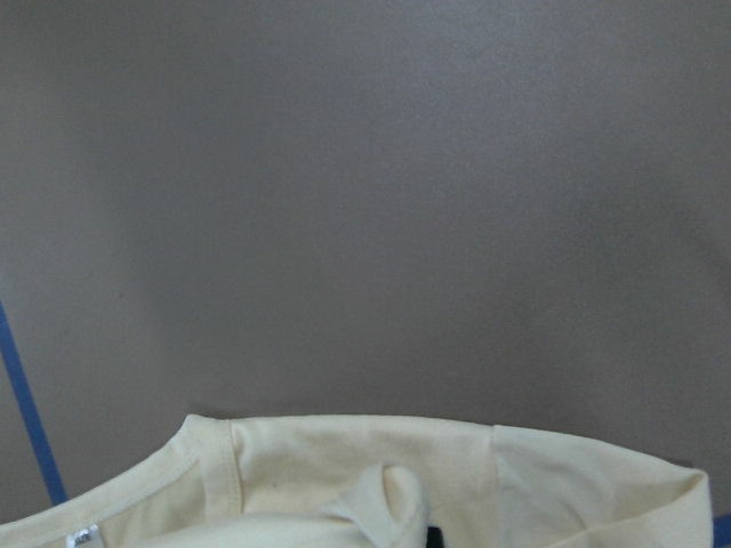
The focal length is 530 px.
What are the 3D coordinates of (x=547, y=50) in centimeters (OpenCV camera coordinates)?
(7.4, -9.1, 21.7)

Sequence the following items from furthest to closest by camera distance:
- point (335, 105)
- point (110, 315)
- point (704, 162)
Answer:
point (110, 315), point (335, 105), point (704, 162)

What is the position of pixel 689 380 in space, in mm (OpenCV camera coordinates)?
(121, 41, 198)

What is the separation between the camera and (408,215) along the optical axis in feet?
0.75

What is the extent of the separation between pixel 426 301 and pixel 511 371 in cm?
4.4

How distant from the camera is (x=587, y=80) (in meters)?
0.21

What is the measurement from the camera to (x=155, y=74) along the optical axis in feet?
0.87

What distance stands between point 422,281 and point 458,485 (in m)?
0.08

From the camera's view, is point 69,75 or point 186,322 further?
point 69,75

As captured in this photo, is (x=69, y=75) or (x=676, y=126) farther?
(x=69, y=75)

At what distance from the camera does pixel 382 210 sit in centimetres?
23.1

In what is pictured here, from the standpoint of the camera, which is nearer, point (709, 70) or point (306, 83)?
point (709, 70)

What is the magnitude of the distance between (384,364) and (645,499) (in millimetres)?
111

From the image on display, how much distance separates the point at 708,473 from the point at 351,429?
0.448ft

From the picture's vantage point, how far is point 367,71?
0.24 m

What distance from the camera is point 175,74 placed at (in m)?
0.26

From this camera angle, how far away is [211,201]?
253mm

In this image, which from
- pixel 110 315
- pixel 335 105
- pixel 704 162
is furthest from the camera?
pixel 110 315

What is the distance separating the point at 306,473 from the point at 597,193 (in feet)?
0.55

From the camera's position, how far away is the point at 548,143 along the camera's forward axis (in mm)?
215

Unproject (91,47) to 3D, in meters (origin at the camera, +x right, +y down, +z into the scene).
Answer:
(-0.144, -0.118, 0.275)

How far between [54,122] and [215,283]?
130mm

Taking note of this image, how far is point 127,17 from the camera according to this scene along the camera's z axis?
271 millimetres
